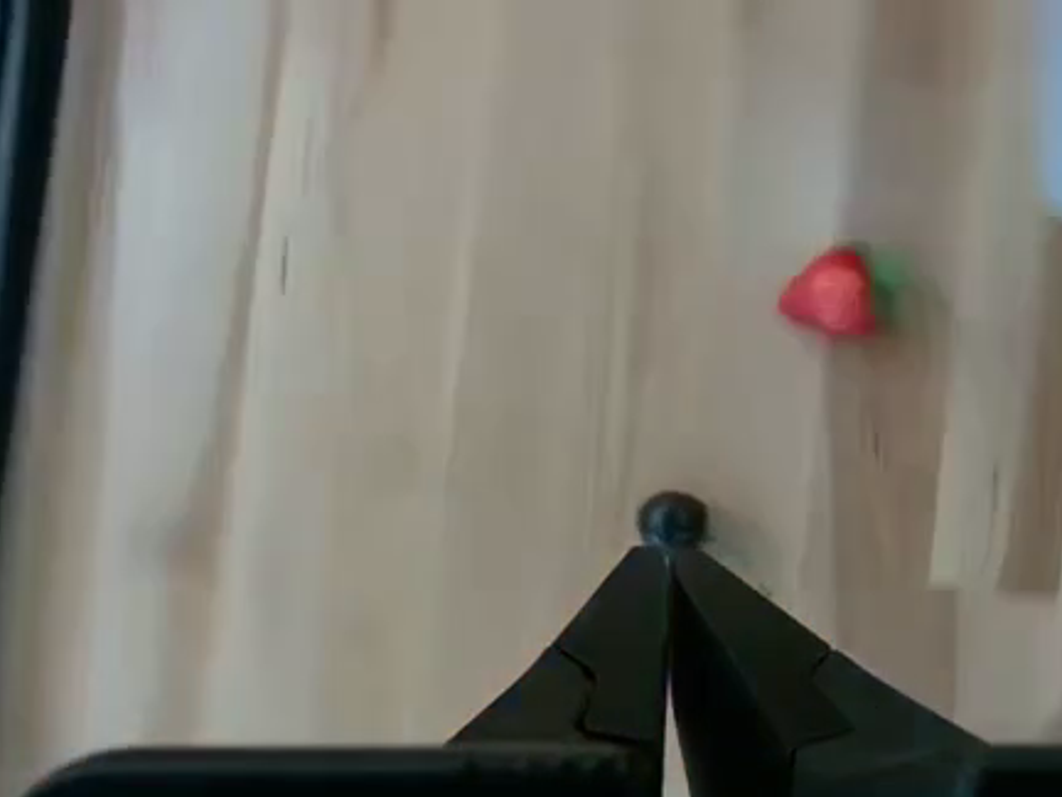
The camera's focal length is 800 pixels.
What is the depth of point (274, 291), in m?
0.311
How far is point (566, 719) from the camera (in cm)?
6.1
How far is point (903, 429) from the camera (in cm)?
28.3
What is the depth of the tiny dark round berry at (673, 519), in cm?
29.0
